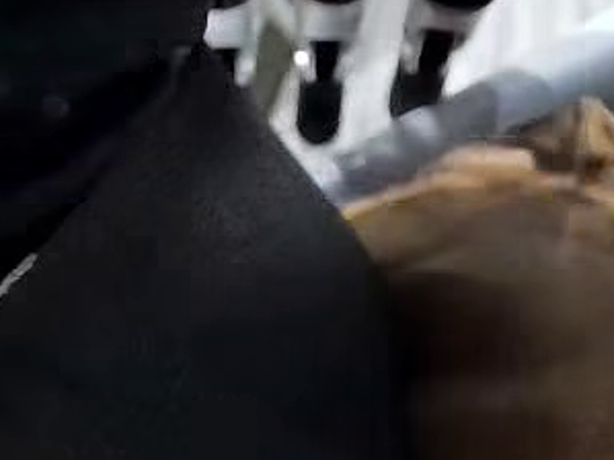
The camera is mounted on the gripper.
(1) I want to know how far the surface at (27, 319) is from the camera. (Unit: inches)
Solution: 2.0 in.
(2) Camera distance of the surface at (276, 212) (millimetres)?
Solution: 82 mm.
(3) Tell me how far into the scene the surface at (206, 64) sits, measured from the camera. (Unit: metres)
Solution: 0.077 m.
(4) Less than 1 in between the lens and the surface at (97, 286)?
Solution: Nope.
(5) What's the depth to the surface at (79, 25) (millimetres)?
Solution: 56 mm.
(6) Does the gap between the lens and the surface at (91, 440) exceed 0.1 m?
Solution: Nope.
